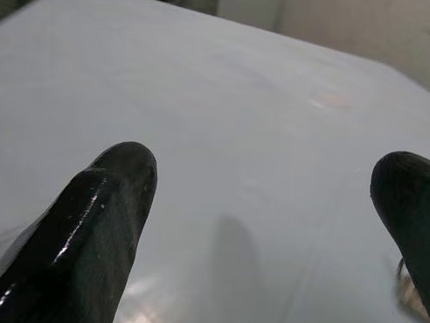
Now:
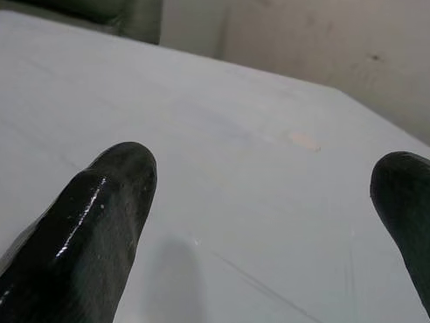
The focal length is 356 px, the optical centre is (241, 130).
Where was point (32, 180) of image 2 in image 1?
[83, 92]
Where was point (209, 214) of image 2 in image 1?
[219, 131]
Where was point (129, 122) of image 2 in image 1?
[168, 66]
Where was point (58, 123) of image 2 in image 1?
[109, 60]
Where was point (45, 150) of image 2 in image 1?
[95, 75]
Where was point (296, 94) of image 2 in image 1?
[339, 65]
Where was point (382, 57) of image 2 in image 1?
out of view
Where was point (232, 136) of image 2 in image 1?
[259, 86]
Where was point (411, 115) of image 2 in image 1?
out of view
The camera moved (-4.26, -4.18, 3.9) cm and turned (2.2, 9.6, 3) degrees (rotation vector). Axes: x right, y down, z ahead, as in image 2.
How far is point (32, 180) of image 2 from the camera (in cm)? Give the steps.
Same point in image 1: (83, 92)
Lens distortion: small
With the camera's turn undone = (83, 92) rotated by (-2.2, -9.6, -3) degrees = (4, 114)
Shift in y = 114 - 180 = -66 px
Pixels from centre = 114 - 130 = -16 px
Depth = (focal length * move down - pixels from centre * move ahead) / shift = (356 * (-4.18) - (-16) * 3.9) / (-66) = (-1488.08 - (-62.4)) / (-66) = -1425.68 / (-66) = 21.6 cm
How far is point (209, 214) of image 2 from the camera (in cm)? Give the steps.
Same point in image 1: (219, 131)
Lens distortion: small
With the camera's turn undone = (219, 131) rotated by (-2.2, -9.6, -3) degrees = (158, 148)
Shift in y = 148 - 214 = -66 px
Pixels from centre = 148 - 130 = 18 px
Depth = (focal length * move down - pixels from centre * move ahead) / shift = (356 * (-4.18) - 18 * 3.9) / (-66) = (-1488.08 - 70.2) / (-66) = -1558.28 / (-66) = 23.6 cm
